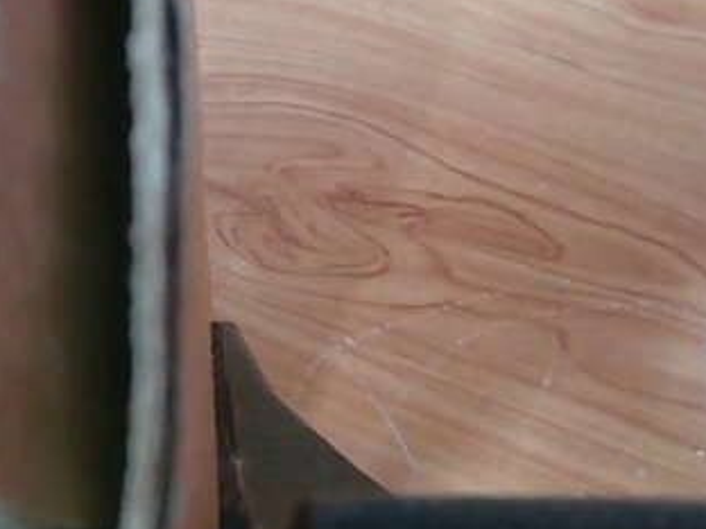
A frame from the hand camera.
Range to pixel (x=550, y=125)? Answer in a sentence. In camera coordinates, pixel (x=550, y=125) has a depth of 7.9 inches.
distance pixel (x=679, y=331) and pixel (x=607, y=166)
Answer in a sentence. Pixel (x=607, y=166) lies at a distance from pixel (x=679, y=331) of about 1.4 inches.
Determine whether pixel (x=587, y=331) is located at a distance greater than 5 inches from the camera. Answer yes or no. yes
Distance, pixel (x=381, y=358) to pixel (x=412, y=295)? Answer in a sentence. Measured point to point, pixel (x=381, y=358) and pixel (x=412, y=295) are 0.7 inches apart.
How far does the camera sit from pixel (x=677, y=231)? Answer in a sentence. The range from the camera to pixel (x=677, y=231) is 7.6 inches.
